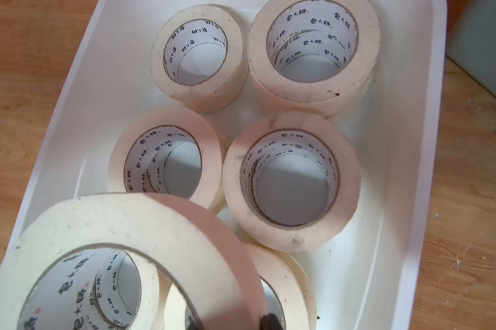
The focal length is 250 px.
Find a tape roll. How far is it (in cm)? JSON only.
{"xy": [203, 24], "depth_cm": 30.3}
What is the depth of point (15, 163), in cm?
37.6
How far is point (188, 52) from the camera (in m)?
0.332
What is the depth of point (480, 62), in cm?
23.8
